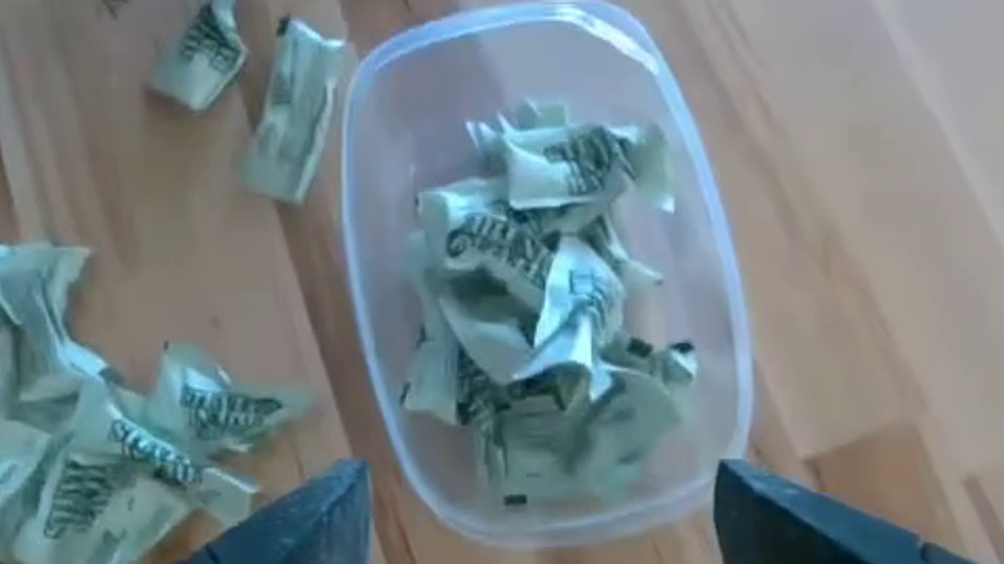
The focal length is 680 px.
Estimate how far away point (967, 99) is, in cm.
23.0
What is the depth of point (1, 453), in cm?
20.8
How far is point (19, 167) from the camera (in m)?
0.24
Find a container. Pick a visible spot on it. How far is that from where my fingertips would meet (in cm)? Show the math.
Where the fingertips would meet: pixel (550, 485), depth ≈ 10.9 cm
Container: pixel (708, 409), depth ≈ 21.5 cm
Ahead = object depth - fingertip depth = 21.5 - 10.9 = 10.6 cm
Right of the fingertips ≈ 6.0 cm
Down from the fingertips ≈ -0.6 cm
Total distance = √(ahead² + right² + down²) = √(10.6² + 6.0² + (-0.6)²) = 12.2 cm
